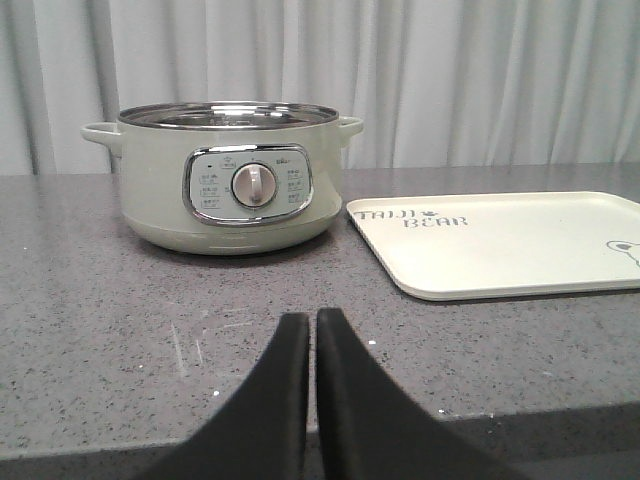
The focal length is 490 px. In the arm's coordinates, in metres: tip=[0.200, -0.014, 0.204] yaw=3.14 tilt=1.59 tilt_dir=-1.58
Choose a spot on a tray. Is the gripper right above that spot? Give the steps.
Tray: at (445, 247)
Where the gripper would land: below the image
Gap right in the image ≈ 0.152 m
Gap up in the image ≈ 0.371 m
Image right, in the arm's axes = (cos(yaw), sin(yaw)) = (cos(3.14), sin(3.14)) = (-1.000, 0.002)
Image up, in the arm's axes = (-sin(yaw), cos(yaw)) = (-0.002, -1.000)
Move = gap right * image right + gap up * image up = 0.152 * (-1.000, 0.002) + 0.371 * (-0.002, -1.000) = (-0.153, -0.371) m
Target = tip + move = (0.200, -0.014) + (-0.153, -0.371) = (0.047, -0.385) m
Length of the move = sqrt((-0.153)^2 + (-0.371)^2) = 0.401 m
Lined up (within 0.02 m)? 0.401 >= 0.02, so no
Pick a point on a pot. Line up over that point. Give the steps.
Pot: at (223, 177)
Where the gripper would land: below the image
Gap right in the image ≈ -0.070 m
Gap up in the image ≈ 0.324 m
Image right, in the arm's axes = (cos(yaw), sin(yaw)) = (cos(3.14), sin(3.14)) = (-1.000, 0.002)
Image up, in the arm's axes = (-sin(yaw), cos(yaw)) = (-0.002, -1.000)
Move = gap right * image right + gap up * image up = -0.070 * (-1.000, 0.002) + 0.324 * (-0.002, -1.000) = (0.069, -0.324) m
Target = tip + move = (0.200, -0.014) + (0.069, -0.324) = (0.269, -0.338) m
Length of the move = sqrt(0.069^2 + (-0.324)^2) = 0.331 m
Lined up before the move (within 0.02 m)? 0.331 >= 0.02, so no
